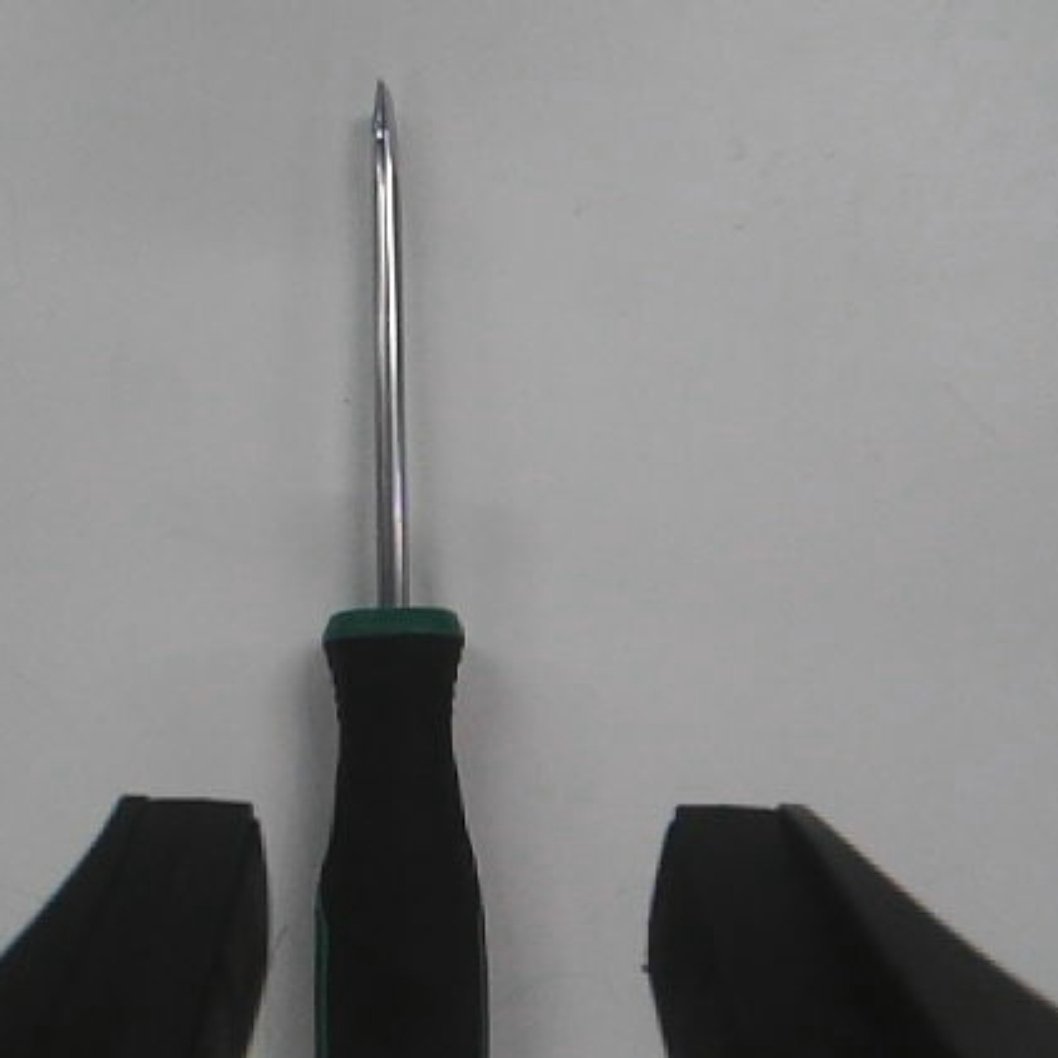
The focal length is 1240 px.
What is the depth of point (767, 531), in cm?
24.8
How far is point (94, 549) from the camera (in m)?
0.237
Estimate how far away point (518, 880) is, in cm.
23.8
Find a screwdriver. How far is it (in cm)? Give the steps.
Pixel: (403, 978)
Edges: (325, 643), (461, 643)
Apparent size = 461 - 325 = 136 px
Physical size ≈ 2.4 cm
Distance = focal length × physical size / apparent size = 1240 × 2.4 / 136 = 21.9 cm
